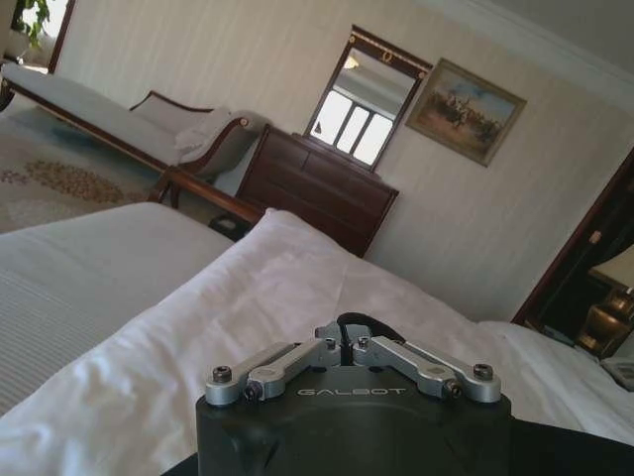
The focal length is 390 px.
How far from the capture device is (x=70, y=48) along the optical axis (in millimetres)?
3371

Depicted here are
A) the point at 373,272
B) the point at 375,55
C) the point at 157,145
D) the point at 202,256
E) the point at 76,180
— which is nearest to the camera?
the point at 202,256

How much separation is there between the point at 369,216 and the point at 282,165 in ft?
2.51

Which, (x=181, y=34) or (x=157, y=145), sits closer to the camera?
(x=157, y=145)

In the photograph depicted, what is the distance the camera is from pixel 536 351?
1.41 metres

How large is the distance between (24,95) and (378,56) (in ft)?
8.75

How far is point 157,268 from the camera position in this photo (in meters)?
1.08

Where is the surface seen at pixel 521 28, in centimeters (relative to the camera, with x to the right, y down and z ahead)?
(157.3, -165.4, 300.4)

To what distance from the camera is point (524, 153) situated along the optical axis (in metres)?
3.20

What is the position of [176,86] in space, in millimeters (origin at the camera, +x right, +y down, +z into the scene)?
(-1227, -1339, 3360)

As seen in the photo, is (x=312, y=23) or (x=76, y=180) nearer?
(x=76, y=180)

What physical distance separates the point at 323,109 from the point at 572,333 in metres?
2.69

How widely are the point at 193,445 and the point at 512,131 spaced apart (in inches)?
135.38

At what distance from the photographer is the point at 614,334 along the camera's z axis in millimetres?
2138

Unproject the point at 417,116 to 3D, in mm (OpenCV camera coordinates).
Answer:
(816, -1034, 3221)

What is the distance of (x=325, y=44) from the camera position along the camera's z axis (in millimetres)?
3174

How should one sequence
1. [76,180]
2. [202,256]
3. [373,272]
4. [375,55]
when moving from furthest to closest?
[375,55] → [76,180] → [373,272] → [202,256]

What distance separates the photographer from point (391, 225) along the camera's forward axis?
3439 millimetres

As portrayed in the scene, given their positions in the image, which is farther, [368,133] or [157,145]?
[368,133]

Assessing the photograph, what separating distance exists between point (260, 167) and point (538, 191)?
2312mm

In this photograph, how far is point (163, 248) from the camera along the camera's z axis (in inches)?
47.75

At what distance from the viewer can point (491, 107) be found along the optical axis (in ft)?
10.33

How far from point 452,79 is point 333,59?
97.6cm
